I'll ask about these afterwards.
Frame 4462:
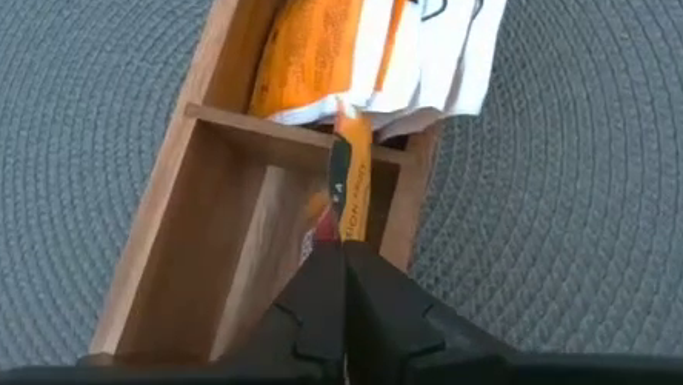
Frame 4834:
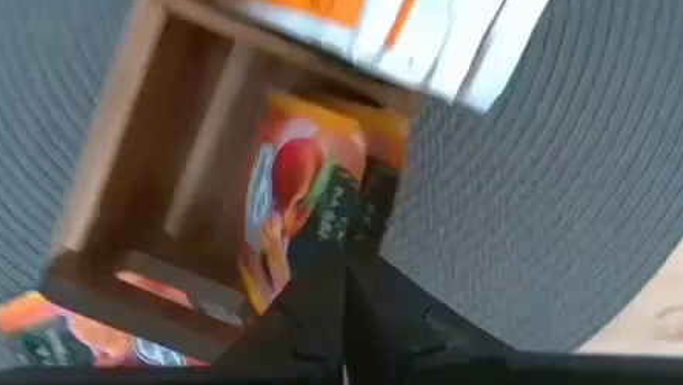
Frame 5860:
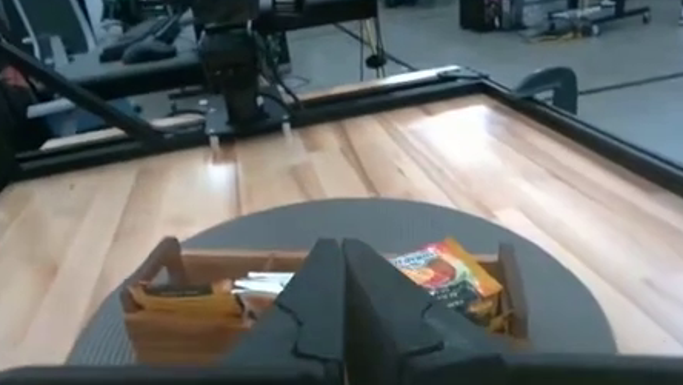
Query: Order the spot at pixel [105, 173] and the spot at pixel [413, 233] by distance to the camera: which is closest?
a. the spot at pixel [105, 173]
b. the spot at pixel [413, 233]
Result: b.
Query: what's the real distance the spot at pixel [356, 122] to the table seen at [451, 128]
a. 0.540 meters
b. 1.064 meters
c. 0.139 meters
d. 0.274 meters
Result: c.
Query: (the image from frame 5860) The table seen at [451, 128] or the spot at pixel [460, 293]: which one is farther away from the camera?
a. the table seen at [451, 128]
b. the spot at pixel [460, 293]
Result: a.
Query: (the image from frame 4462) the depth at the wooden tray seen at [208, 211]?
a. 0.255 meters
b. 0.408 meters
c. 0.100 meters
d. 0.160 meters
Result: d.
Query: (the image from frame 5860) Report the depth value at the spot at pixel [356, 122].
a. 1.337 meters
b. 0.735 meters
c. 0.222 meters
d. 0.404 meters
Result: b.
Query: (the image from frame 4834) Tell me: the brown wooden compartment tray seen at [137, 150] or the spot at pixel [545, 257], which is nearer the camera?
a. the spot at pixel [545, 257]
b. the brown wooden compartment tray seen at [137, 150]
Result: b.
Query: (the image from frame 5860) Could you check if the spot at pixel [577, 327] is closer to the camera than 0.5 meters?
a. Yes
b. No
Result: a.
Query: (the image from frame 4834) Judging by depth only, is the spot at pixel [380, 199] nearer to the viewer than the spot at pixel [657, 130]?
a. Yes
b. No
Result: a.
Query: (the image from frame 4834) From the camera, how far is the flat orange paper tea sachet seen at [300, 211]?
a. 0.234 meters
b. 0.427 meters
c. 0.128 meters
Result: c.
